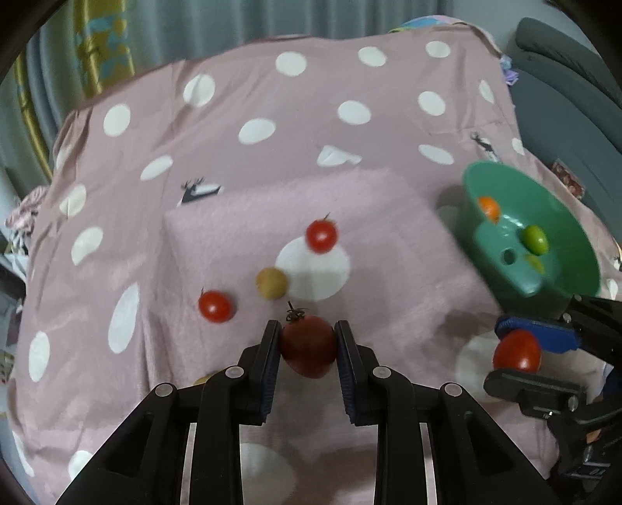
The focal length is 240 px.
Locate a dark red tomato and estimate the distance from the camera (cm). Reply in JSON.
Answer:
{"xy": [307, 345], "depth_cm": 10.2}

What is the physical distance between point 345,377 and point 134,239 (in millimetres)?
277

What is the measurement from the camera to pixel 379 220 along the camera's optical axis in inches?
9.32

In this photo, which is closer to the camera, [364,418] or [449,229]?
[364,418]

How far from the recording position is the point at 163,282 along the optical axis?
0.19m

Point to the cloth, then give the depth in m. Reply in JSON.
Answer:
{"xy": [271, 128], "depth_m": 0.383}

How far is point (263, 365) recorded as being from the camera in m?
0.08

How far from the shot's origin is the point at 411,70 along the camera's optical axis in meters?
0.40

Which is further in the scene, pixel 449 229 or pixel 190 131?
pixel 190 131

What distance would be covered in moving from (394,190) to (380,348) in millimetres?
172

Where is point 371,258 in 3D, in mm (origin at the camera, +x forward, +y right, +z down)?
(218, 58, -6)

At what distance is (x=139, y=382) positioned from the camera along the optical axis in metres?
0.13

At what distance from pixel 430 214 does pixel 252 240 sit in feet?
0.60

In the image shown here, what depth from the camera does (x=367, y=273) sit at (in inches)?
8.27

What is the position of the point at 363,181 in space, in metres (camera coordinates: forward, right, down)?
(0.257, 0.062, -0.095)

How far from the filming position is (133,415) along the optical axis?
0.159 ft

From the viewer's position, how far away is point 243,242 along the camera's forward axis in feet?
0.77

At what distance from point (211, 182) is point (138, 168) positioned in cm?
21.5

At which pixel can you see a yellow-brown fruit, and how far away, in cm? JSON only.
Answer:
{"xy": [271, 282], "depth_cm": 18.9}

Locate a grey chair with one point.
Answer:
(563, 97)

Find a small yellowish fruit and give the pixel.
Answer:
[204,379]

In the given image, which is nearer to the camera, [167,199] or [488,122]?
[167,199]
